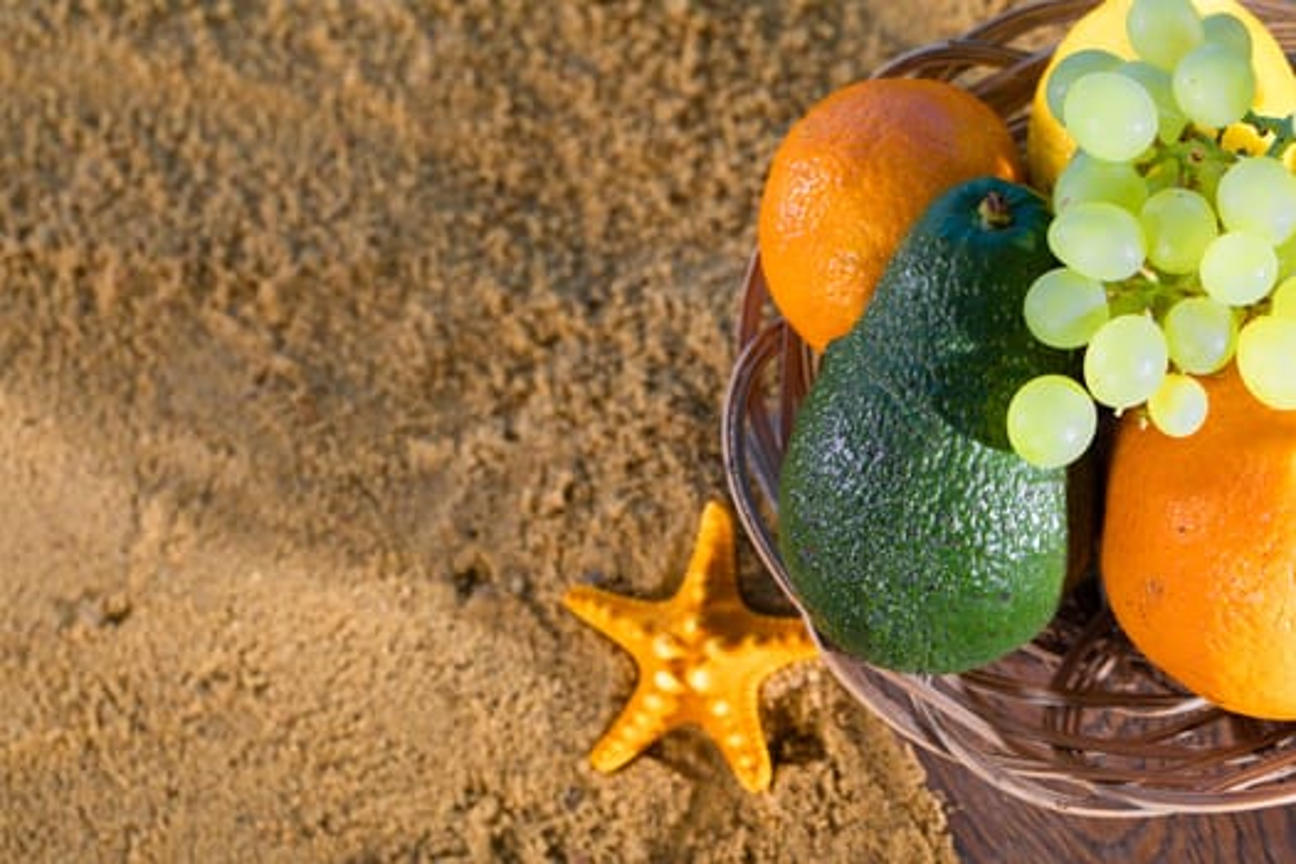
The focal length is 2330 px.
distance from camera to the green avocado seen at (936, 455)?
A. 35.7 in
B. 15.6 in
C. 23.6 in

C

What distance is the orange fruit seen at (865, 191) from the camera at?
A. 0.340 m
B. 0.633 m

B

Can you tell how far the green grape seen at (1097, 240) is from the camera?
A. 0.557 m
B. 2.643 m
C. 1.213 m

A

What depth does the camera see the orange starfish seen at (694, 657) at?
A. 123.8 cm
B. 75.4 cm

B

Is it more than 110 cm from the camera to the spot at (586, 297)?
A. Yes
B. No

B

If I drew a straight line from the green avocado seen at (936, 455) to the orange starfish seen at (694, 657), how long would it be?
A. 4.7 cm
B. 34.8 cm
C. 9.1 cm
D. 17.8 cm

D

